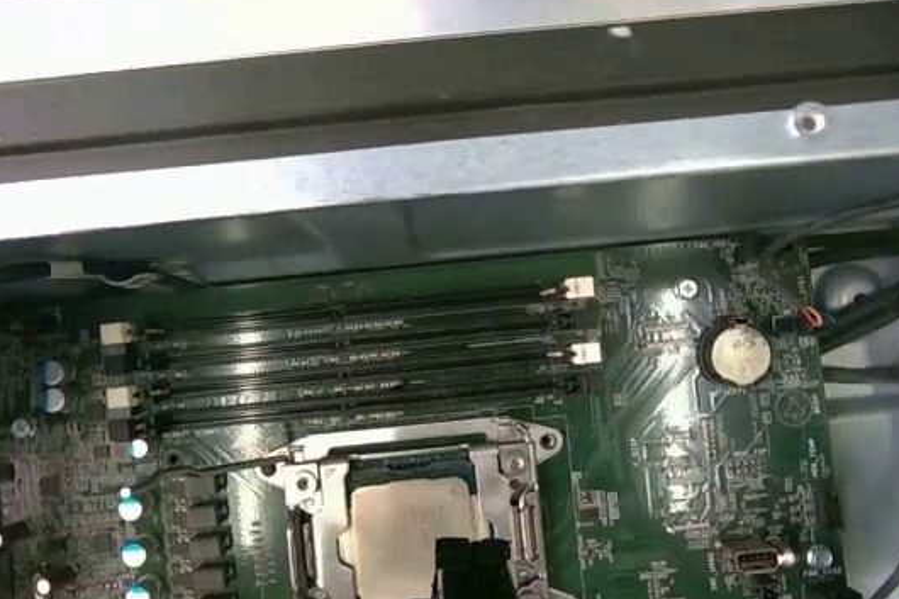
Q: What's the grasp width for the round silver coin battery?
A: 2.3 cm
